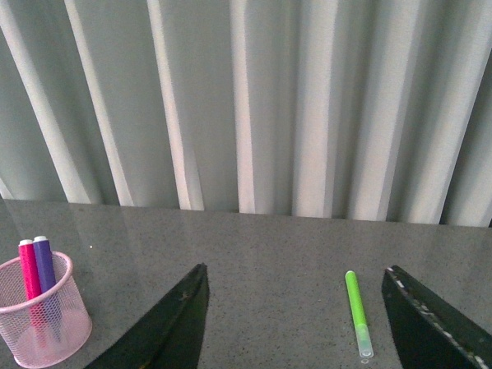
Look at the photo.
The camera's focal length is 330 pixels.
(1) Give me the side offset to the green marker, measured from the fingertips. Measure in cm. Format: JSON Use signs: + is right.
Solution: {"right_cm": 11.3}
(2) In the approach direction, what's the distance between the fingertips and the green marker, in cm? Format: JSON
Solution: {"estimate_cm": 23.2}
